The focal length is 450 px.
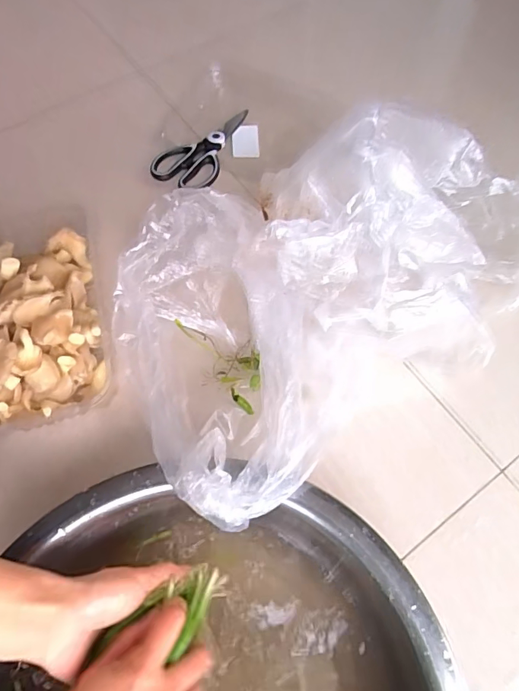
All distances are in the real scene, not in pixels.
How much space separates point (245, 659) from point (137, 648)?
98 mm

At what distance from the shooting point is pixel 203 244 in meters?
0.486

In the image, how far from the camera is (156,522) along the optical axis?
0.416 m

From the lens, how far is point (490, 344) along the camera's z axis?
0.431m

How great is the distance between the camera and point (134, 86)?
73.1 centimetres

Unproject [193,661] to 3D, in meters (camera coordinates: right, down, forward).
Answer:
(-0.047, 0.227, 0.338)

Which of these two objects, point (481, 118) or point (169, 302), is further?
point (481, 118)

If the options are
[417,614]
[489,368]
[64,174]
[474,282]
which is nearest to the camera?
[417,614]

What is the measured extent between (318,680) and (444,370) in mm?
312

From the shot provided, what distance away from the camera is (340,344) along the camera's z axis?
425 millimetres

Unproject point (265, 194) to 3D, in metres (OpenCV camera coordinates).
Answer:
(0.006, -0.145, 0.430)

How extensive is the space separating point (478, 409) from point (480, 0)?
0.982 meters

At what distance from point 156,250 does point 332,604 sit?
36.9 centimetres

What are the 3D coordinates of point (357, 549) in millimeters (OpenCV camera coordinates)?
(73, 151, 338)

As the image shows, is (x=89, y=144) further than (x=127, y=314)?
Yes

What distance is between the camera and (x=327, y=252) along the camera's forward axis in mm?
338

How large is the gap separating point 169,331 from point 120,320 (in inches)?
2.53

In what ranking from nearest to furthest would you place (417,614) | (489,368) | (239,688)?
(417,614)
(239,688)
(489,368)

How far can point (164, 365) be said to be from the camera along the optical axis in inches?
16.38

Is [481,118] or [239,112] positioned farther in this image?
[481,118]

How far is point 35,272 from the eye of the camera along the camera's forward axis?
517mm

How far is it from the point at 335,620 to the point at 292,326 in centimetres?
25.5

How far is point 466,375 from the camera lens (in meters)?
0.489
